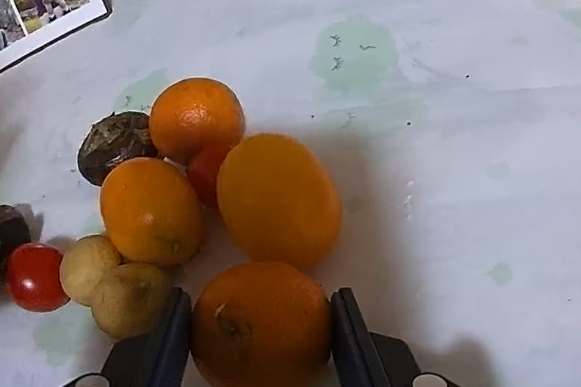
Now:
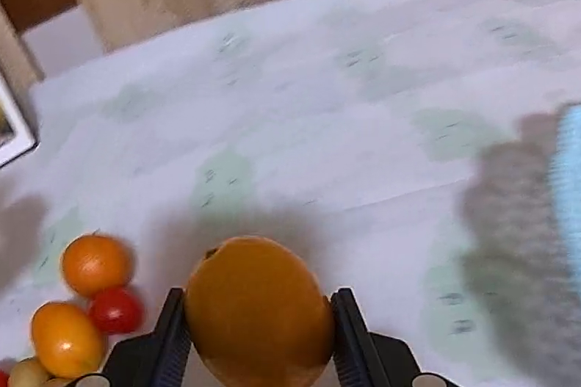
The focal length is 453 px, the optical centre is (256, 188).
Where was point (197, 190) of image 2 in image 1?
[320, 54]
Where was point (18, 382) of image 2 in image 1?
[75, 270]
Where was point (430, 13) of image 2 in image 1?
out of view
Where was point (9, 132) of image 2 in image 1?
out of view
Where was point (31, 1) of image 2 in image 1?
out of view
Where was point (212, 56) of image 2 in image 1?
out of view
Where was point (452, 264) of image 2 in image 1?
out of view
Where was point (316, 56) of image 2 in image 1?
out of view
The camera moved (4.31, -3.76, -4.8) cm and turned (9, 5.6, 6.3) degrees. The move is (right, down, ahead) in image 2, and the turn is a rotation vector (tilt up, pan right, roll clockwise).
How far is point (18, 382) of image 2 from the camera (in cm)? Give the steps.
Match in image 1: (75, 270)
Lens distortion: too large to triangulate
Depth by eye ≈ 18.7 cm
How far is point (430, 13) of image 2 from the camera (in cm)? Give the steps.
Match in image 1: out of view, so can't triangulate
Depth by eye ≈ 37.9 cm
